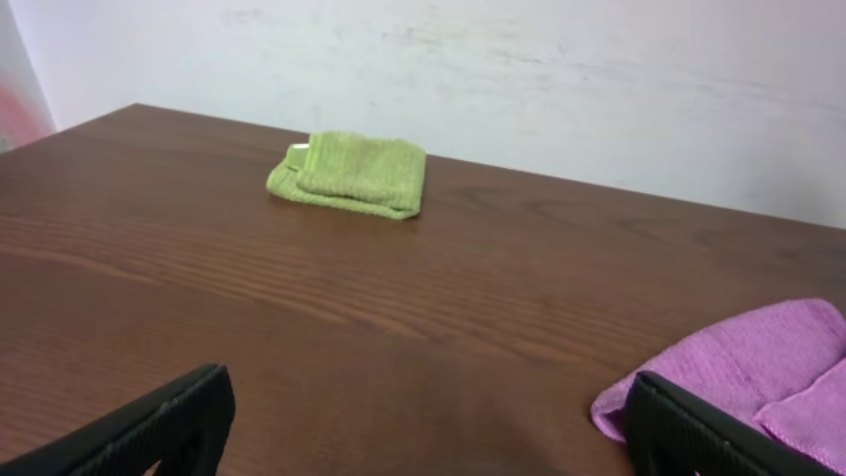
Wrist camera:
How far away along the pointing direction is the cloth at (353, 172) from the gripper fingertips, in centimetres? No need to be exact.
roughly 39 cm
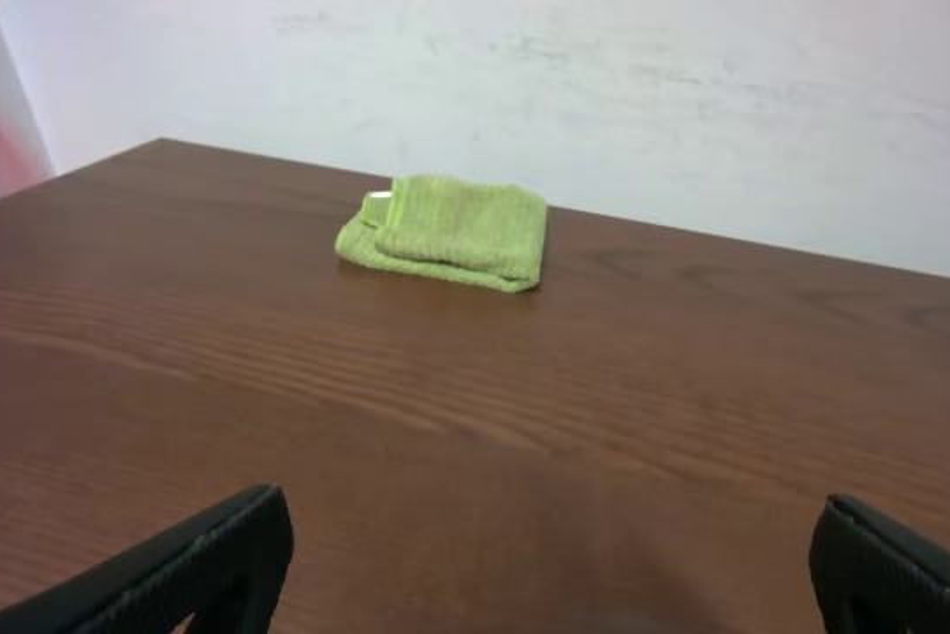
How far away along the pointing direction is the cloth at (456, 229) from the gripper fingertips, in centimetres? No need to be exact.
roughly 39 cm
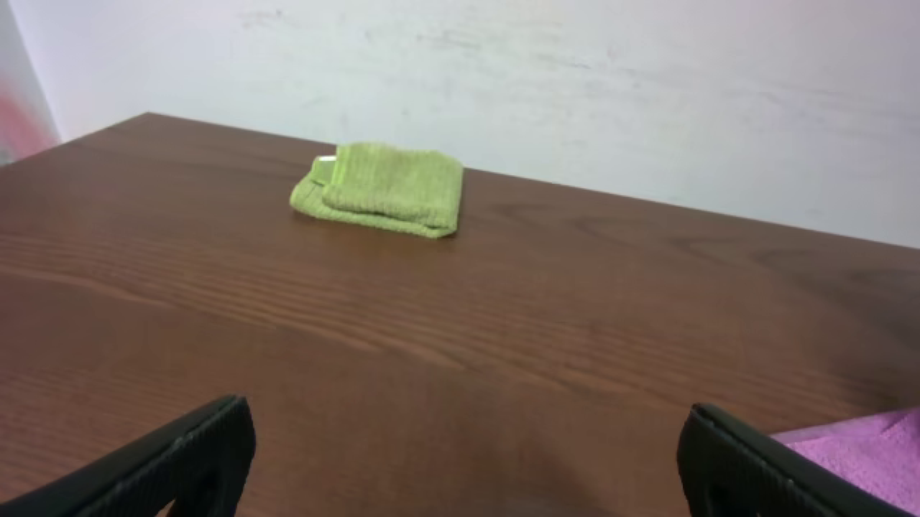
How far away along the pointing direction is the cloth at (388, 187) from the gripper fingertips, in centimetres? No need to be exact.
roughly 39 cm
